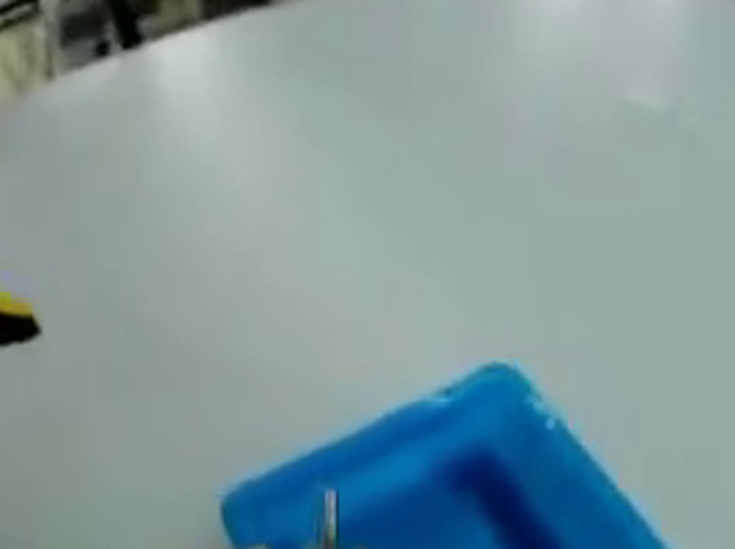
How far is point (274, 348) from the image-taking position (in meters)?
0.30

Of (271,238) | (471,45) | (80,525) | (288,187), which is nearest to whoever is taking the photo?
(80,525)

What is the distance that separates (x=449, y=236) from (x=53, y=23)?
6.391 ft

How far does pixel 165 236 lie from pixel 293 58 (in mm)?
280

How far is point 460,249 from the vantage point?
0.34 metres

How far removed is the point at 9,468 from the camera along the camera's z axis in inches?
9.56

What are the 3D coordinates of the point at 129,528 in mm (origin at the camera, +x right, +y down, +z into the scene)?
(-103, 114, 225)

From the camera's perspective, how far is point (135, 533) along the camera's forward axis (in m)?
0.22

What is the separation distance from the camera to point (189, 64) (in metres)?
0.57

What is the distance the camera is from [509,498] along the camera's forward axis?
0.23 meters

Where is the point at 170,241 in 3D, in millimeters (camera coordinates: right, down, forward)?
(-128, -21, 362)

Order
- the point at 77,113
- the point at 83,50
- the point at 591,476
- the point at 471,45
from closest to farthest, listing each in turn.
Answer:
the point at 591,476 → the point at 77,113 → the point at 471,45 → the point at 83,50

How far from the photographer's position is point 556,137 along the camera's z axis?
1.415 ft

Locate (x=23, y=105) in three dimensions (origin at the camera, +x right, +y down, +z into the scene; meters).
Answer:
(-0.386, -0.195, 0.553)

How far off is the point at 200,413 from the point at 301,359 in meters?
0.06

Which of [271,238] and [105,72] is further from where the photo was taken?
[105,72]

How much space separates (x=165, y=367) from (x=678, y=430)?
265mm

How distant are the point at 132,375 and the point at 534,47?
1.649 ft

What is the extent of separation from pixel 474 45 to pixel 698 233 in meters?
0.32

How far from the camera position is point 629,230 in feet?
1.15

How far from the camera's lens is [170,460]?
25.1 cm

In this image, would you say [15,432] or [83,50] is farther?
[83,50]

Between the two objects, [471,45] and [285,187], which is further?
[471,45]
